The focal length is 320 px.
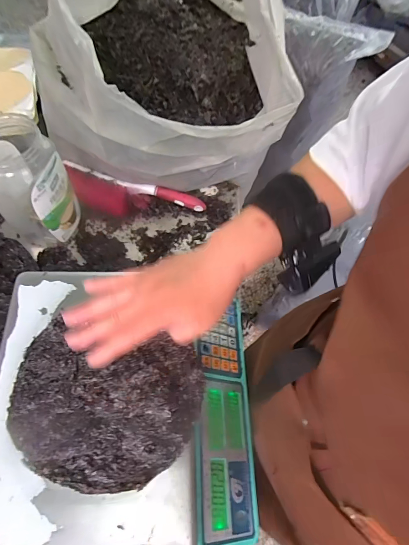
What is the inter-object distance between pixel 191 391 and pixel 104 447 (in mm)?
106

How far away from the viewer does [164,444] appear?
0.309 meters

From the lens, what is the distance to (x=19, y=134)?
1.981 feet

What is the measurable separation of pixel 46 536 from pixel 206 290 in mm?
280

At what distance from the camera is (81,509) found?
286 millimetres

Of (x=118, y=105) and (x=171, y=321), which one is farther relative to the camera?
(x=118, y=105)

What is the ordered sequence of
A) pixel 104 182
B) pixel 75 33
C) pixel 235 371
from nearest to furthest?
pixel 235 371 → pixel 75 33 → pixel 104 182

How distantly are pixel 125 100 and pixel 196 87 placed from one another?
28.7 centimetres

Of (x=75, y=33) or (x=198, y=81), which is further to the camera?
(x=198, y=81)

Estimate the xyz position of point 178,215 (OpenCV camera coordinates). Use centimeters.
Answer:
(-6.4, -12.5, 75.7)

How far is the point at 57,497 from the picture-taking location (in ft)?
0.947

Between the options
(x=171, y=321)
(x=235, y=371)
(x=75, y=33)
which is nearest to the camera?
(x=171, y=321)

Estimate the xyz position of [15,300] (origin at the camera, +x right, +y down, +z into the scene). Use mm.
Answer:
(-247, 38, 401)

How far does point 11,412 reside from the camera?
0.308 meters

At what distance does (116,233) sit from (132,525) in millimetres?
559

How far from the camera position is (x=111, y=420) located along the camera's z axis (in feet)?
1.036

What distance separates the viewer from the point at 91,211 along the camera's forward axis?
2.413 feet

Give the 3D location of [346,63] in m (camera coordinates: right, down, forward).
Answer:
(0.339, -0.501, 0.883)

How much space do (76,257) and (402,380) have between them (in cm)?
62.7

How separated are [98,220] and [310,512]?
657mm

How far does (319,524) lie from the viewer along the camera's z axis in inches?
11.72

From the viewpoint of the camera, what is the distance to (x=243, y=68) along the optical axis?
2.723ft
